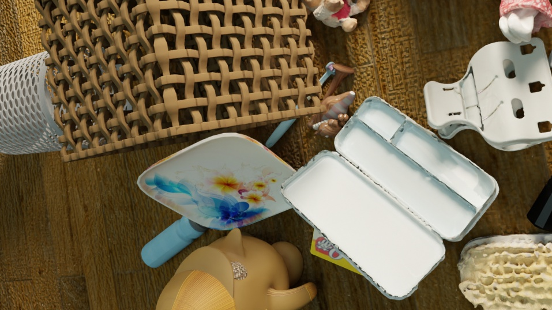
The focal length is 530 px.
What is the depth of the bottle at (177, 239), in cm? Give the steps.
Edges: (144, 262), (196, 223)
Real span ≈ 9.9 cm
Apparent span = √((196 − 144)² + (262 − 223)²) = 65 px
Distance from the camera = focal length × real span ÷ apparent span = 530 × 9.9 ÷ 65 = 80.7 cm
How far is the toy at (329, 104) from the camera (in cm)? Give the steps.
Edges: (349, 67), (322, 136)
Real span ≈ 9.9 cm
Apparent span = √((349 − 322)² + (136 − 67)²) = 74 px
Distance from the camera = focal length × real span ÷ apparent span = 530 × 9.9 ÷ 74 = 70.9 cm
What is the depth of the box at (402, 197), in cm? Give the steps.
Edges: (342, 127), (462, 239)
Real span ≈ 19.6 cm
Apparent span = √((462 − 342)² + (239 − 127)²) = 164 px
Distance from the camera = focal length × real span ÷ apparent span = 530 × 19.6 ÷ 164 = 63.3 cm
